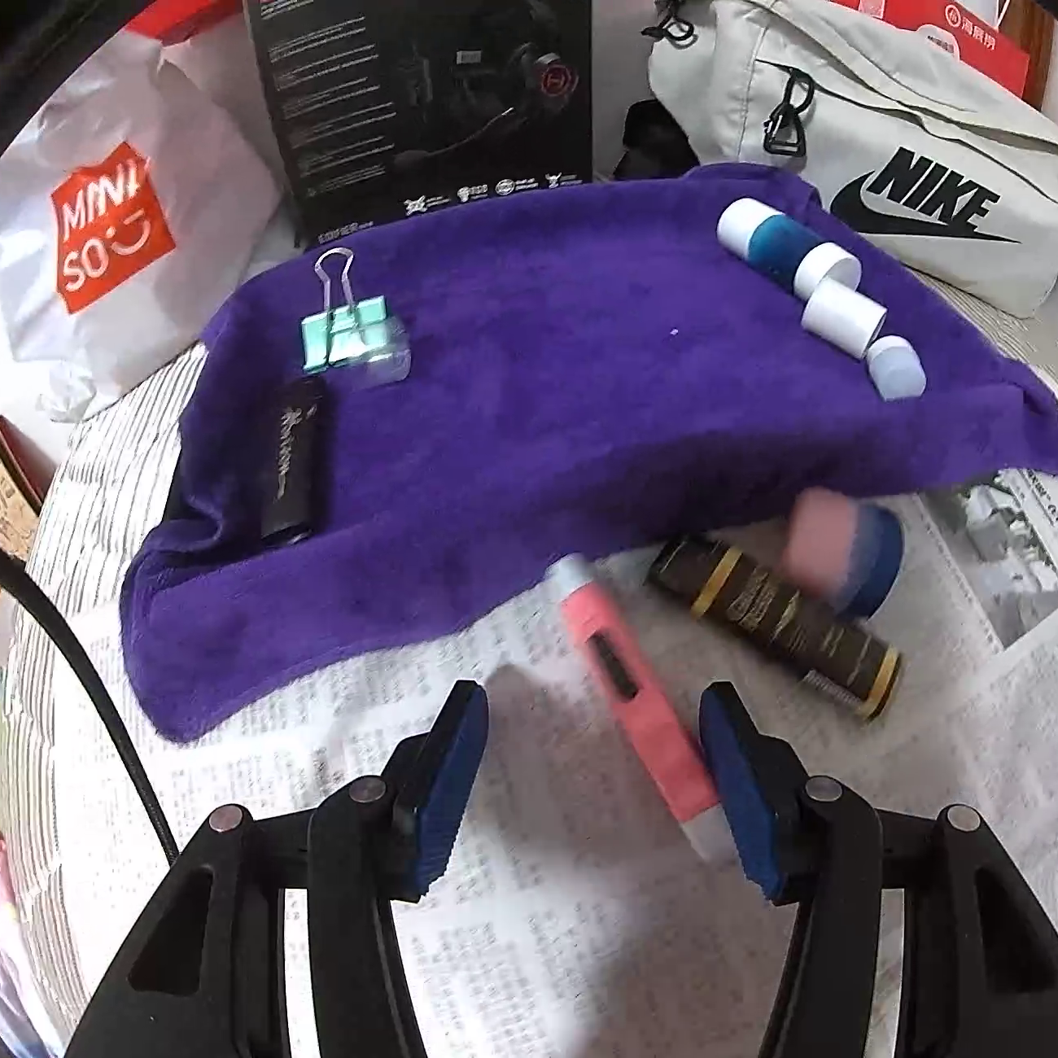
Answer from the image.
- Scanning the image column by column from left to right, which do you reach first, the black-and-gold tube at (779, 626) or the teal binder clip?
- the teal binder clip
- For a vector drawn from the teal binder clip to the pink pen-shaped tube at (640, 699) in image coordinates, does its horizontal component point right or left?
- right
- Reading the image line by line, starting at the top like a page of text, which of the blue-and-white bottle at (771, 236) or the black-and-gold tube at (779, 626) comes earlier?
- the blue-and-white bottle
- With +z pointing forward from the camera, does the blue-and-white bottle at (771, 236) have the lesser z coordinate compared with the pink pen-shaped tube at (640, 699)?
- no
